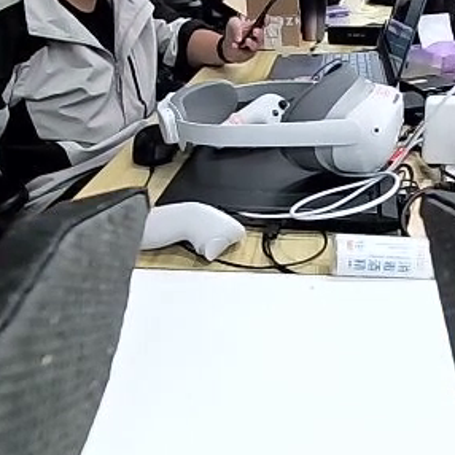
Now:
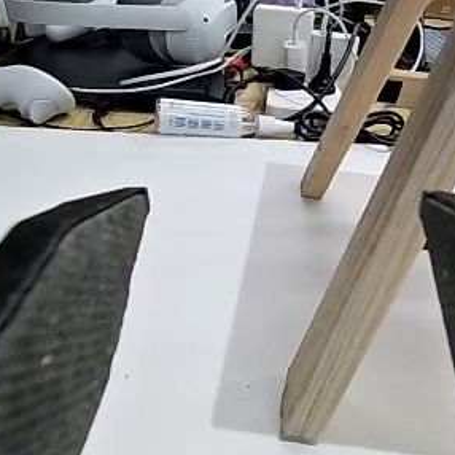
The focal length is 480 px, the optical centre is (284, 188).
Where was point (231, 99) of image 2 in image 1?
[407, 215]
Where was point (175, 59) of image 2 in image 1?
[342, 169]
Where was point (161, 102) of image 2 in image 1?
[337, 240]
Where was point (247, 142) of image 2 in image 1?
hidden
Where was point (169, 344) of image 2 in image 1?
out of view
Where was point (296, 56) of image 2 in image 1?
out of view
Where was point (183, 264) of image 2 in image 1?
out of view
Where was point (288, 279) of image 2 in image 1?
out of view
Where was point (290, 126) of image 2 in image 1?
out of view
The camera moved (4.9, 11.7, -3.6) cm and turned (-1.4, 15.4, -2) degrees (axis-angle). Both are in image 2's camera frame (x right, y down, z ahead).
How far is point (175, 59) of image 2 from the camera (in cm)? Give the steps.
Match in image 1: (342, 169)
Lens distortion: small
Without the rotation = (342, 169) rotated by (1.4, -15.4, 2) degrees = (213, 157)
Shift in y = 157 - 59 = 98 px
Pixels from centre = 157 - 188 = -31 px
Depth = (focal length * move down - pixels from centre * move ahead) / shift = (480 * 11.7 - (-31) * (-3.6)) / 98 = (5616 - 111.6) / 98 = 5504.4 / 98 = 56.2 cm
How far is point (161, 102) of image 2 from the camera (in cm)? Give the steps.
Match in image 1: (337, 240)
Lens distortion: small
Without the rotation = (337, 240) rotated by (1.4, -15.4, 2) degrees = (206, 228)
Shift in y = 228 - 102 = 126 px
Pixels from centre = 228 - 188 = 40 px
Depth = (focal length * move down - pixels from centre * move ahead) / shift = (480 * 11.7 - 40 * (-3.6)) / 126 = (5616 - (-144)) / 126 = 5760 / 126 = 45.7 cm
